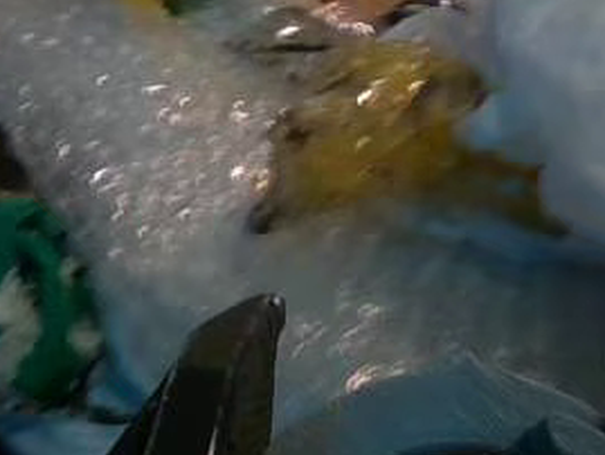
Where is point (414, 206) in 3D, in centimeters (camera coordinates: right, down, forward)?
(2.9, -0.6, 23.4)

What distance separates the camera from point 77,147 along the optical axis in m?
0.24

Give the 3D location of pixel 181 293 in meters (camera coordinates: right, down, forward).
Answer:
(-0.028, 0.015, 0.218)

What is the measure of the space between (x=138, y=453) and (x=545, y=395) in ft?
0.14

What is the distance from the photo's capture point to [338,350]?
20.9 centimetres

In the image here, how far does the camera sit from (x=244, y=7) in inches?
13.54

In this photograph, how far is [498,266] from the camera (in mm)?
225

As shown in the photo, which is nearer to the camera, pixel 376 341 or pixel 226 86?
pixel 376 341

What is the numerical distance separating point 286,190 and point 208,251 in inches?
1.04

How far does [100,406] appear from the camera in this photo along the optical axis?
0.691ft

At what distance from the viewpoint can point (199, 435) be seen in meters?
0.08

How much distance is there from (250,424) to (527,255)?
144 mm

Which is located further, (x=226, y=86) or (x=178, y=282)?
(x=226, y=86)

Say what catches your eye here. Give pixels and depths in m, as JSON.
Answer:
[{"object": "bubble wrap", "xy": [100, 143], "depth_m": 0.249}]

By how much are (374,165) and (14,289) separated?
0.301 feet

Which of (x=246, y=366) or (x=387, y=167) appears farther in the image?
(x=387, y=167)

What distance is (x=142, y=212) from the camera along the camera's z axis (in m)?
0.23

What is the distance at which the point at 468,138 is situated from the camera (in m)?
0.23
